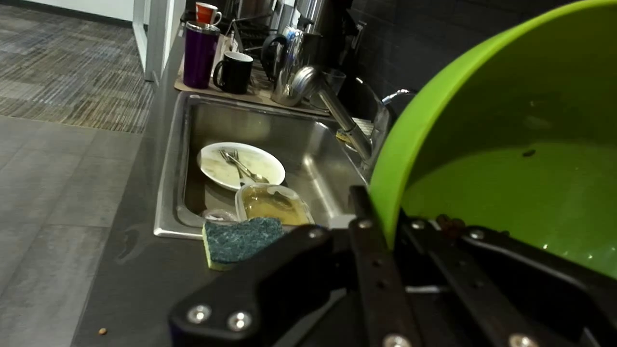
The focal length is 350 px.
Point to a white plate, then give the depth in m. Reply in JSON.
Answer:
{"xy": [265, 161], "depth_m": 0.924}

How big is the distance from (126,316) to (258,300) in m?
0.323

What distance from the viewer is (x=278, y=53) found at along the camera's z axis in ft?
3.274

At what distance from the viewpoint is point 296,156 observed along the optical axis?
3.389 ft

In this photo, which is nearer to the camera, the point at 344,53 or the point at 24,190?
the point at 344,53

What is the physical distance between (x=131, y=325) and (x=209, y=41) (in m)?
0.750

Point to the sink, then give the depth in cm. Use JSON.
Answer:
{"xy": [315, 175], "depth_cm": 98.1}

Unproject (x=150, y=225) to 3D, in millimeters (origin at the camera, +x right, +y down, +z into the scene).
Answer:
(-207, 68, 463)

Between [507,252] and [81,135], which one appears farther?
[81,135]

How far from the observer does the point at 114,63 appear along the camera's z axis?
11.568ft

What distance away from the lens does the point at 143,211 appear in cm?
48.0

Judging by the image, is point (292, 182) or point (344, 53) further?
point (344, 53)

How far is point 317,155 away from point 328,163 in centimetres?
7.0

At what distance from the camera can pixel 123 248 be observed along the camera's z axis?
1.368 ft

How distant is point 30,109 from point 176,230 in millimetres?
2505

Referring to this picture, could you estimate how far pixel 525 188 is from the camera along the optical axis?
218mm

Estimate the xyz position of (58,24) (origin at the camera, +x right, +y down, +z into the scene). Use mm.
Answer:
(-2958, -1768, 4184)

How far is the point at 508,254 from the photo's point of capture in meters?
0.109

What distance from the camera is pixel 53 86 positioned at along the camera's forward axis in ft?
8.844
